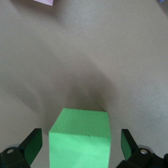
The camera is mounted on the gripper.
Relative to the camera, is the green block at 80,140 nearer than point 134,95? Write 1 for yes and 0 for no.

1

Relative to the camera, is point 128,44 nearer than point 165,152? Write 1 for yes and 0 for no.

1

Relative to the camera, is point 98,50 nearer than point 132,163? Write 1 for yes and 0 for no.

0

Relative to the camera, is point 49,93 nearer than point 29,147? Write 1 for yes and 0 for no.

0

